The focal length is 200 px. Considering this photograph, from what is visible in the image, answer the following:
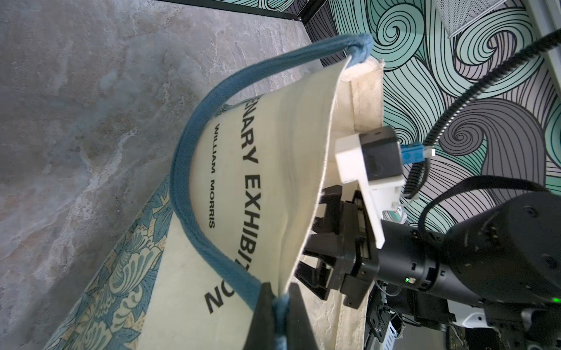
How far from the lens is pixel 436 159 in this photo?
59.4cm

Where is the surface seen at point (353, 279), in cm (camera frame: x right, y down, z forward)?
(6.5, 7.9, 16.5)

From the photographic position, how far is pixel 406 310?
451 mm

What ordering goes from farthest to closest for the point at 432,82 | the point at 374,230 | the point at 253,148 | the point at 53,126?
the point at 432,82, the point at 53,126, the point at 374,230, the point at 253,148

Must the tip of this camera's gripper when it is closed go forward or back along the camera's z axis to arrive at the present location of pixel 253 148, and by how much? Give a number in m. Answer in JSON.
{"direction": "forward", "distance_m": 0.033}

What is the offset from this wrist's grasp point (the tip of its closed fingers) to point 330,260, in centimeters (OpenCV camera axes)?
(4.6, 1.5, 7.2)

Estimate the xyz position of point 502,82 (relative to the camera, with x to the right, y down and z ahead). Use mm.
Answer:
(523, -209, 456)

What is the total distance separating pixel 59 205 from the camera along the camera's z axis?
0.678 feet

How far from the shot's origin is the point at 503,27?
42.4 centimetres

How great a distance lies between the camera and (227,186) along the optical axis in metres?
0.135

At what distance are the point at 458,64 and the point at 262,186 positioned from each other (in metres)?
0.652

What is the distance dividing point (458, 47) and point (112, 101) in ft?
2.372

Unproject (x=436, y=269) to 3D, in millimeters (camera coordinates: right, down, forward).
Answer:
(144, 77, 178)

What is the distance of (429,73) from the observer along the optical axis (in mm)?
528

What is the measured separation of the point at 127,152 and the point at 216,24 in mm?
308

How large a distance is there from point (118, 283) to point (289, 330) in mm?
204

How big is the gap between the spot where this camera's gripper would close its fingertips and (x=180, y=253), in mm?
82

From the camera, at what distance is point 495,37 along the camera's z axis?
437mm

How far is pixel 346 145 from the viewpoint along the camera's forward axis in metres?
0.154

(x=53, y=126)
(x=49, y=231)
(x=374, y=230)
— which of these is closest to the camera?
(x=374, y=230)

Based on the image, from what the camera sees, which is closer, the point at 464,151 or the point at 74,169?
the point at 74,169

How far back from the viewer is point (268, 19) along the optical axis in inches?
20.27

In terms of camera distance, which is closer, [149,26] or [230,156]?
[230,156]

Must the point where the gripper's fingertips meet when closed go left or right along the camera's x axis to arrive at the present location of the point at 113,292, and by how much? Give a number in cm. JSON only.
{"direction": "left", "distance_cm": 15.5}

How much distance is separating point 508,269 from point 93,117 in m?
0.410

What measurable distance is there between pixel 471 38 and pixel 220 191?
0.668 metres

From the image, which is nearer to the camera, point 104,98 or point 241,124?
point 241,124
